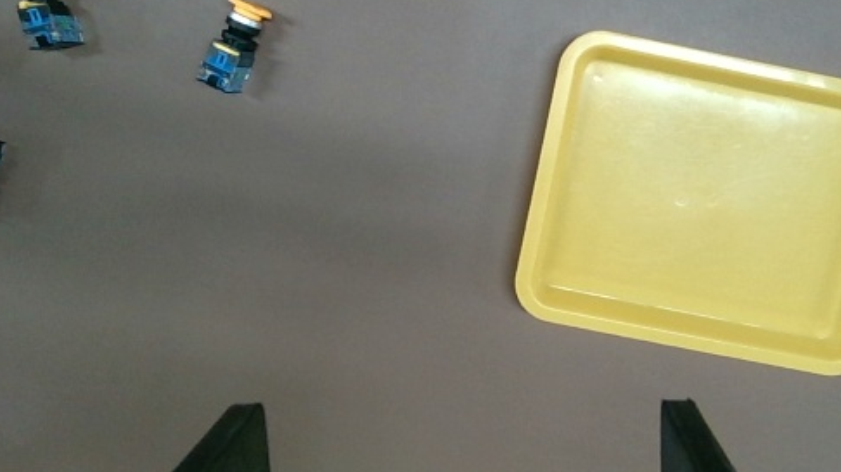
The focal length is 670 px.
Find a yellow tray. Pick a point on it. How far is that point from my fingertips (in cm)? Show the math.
Where the fingertips would meet: pixel (465, 414), depth ≈ 16.4 cm
Yellow tray: pixel (549, 255), depth ≈ 62.7 cm
Forward = object depth - fingertip depth = 62.7 - 16.4 = 46.3 cm
Right of the fingertips ≈ 4.8 cm
Down from the fingertips ≈ 1.9 cm
Straight-line distance = √(forward² + right² + down²) = √(46.3² + 4.8² + 1.9²) = 46.6 cm
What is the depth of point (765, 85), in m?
0.592
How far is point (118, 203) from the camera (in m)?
0.629
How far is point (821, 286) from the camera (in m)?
0.626
